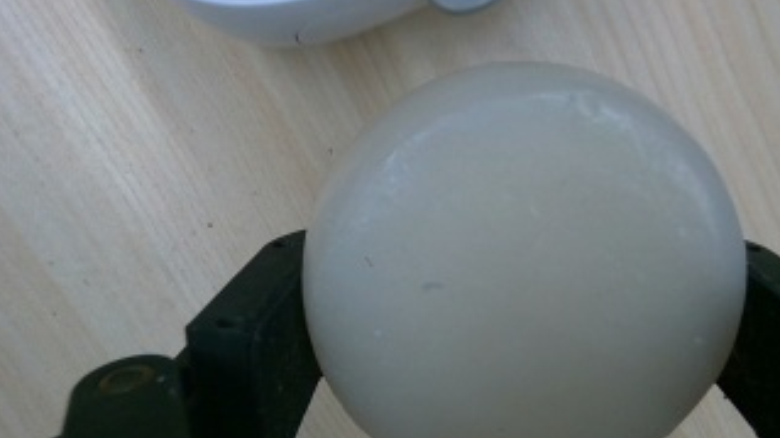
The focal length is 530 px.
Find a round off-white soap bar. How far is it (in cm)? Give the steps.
Position in the image: (524, 263)
Edges: (367, 431), (675, 123)
Apparent size = √((675 − 367)² + (431 − 123)²) = 436 px
Physical size ≈ 6.3 cm
Depth = focal length × physical size / apparent size = 530 × 6.3 / 436 = 7.7 cm
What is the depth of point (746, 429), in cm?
21.1
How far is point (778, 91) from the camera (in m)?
0.196
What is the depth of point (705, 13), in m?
0.187
